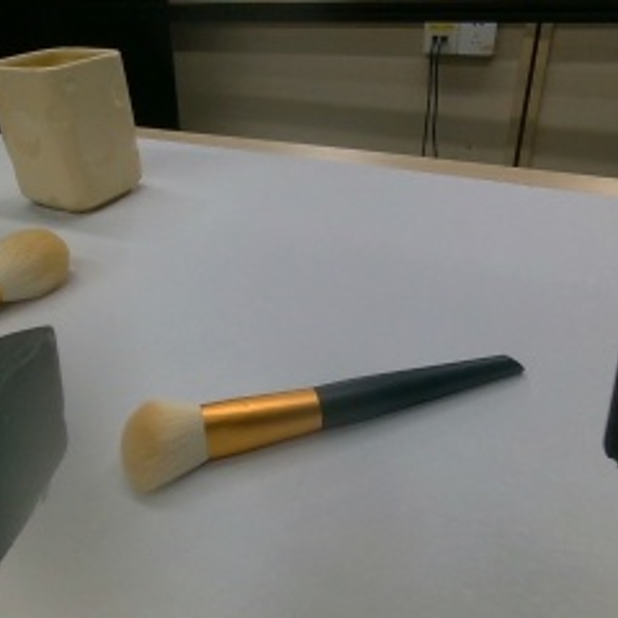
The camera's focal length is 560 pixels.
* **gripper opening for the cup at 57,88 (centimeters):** 9.6
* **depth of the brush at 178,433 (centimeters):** 20.3
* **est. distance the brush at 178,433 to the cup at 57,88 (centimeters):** 29.4
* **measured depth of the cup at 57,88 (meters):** 0.386
